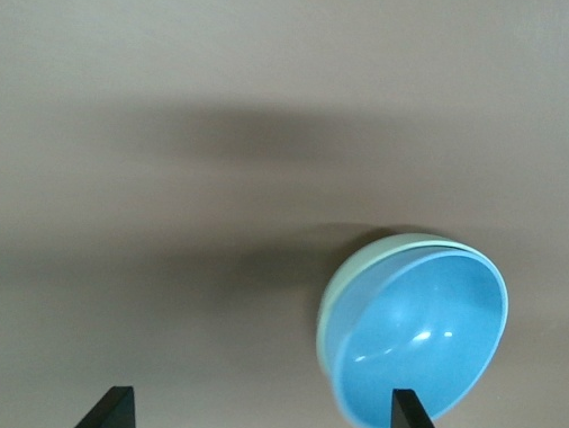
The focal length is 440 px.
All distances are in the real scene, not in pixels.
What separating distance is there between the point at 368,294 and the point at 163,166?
15.2cm

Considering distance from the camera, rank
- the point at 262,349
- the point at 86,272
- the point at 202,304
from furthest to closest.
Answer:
1. the point at 262,349
2. the point at 202,304
3. the point at 86,272

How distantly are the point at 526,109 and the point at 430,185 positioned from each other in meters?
0.09

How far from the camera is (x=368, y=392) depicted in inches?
12.12

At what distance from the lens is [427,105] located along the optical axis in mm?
295

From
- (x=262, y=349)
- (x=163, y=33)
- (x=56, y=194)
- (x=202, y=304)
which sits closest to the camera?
(x=163, y=33)

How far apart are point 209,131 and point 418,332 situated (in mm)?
216

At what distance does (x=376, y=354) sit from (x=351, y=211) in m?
0.11

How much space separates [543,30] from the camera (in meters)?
0.29

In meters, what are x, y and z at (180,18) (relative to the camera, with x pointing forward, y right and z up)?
(0.256, -0.060, 0.112)

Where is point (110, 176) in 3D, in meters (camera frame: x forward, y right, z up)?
(0.280, -0.110, 0.024)

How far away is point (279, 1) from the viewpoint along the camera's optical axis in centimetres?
26.1

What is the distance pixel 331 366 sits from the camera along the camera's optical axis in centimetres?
26.3

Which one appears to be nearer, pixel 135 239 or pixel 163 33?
pixel 163 33

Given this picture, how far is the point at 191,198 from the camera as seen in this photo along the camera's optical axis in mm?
293

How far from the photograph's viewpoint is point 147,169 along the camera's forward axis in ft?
0.92

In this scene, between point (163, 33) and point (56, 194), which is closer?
point (163, 33)

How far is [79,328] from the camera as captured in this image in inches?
12.28

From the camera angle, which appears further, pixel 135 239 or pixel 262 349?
pixel 262 349

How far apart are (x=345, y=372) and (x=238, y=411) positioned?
0.11m

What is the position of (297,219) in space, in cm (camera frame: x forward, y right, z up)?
(30.9, 0.9, -0.4)

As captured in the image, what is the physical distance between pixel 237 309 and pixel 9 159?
0.18 metres

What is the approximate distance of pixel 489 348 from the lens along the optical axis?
0.31 metres
